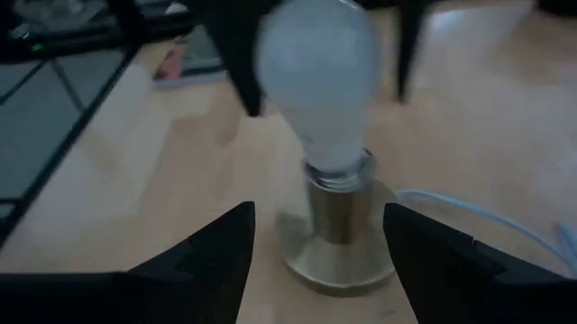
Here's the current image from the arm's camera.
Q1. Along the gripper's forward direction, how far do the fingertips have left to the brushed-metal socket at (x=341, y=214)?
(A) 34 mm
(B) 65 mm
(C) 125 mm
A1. B

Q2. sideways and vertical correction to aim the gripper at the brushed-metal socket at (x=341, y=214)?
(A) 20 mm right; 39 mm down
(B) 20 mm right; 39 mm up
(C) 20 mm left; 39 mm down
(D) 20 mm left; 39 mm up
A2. A

